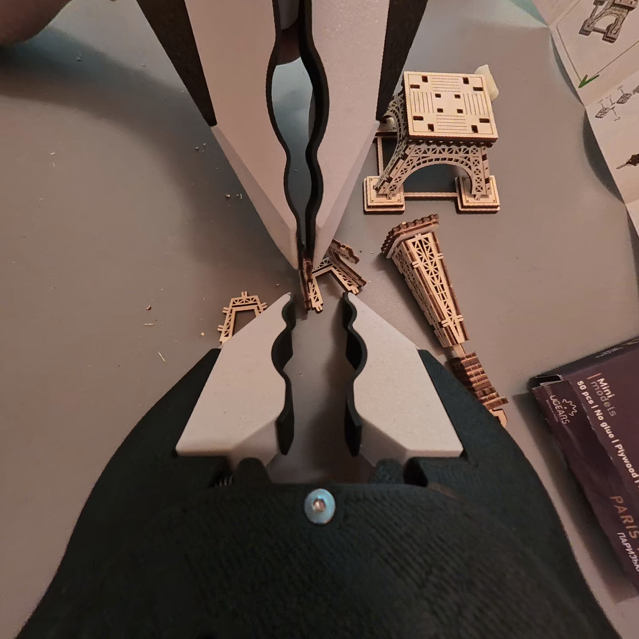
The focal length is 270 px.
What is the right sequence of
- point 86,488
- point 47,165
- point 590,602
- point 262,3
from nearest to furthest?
point 590,602
point 262,3
point 86,488
point 47,165

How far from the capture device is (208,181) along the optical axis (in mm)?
180

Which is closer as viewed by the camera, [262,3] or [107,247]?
[262,3]

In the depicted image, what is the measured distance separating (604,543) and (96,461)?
0.243 meters

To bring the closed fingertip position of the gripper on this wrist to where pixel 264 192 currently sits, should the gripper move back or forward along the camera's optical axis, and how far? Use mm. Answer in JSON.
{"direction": "back", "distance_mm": 48}

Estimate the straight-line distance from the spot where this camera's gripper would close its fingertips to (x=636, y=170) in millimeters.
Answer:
205

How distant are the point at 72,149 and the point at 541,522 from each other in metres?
0.302

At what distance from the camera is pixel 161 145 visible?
0.189 m

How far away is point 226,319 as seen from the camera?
15.0 centimetres

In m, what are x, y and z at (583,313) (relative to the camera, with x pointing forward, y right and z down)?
(0.150, 0.148, -0.003)

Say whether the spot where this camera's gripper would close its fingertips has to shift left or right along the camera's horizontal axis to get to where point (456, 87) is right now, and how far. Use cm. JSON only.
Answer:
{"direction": "right", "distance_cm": 7.7}

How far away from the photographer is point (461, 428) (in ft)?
0.222

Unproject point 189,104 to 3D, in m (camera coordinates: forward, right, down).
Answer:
(0.199, -0.097, -0.160)

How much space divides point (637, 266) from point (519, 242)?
0.067 m

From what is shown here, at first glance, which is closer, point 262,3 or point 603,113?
point 262,3

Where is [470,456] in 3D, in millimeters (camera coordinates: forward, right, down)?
(62, 35, 32)

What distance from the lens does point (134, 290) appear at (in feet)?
0.523

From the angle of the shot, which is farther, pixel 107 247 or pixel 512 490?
pixel 107 247

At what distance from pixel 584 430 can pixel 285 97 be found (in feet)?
0.884

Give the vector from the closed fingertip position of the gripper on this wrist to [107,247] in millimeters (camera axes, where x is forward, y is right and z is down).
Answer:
(15, -132, -30)

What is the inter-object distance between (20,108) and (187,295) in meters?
0.208

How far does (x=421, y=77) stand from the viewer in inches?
5.95

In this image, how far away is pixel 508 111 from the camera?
191 mm

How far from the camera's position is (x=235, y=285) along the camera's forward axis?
0.523ft

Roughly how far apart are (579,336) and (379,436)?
0.500 feet

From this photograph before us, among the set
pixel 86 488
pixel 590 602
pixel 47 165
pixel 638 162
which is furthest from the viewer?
pixel 47 165

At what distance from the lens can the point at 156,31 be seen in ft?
0.251
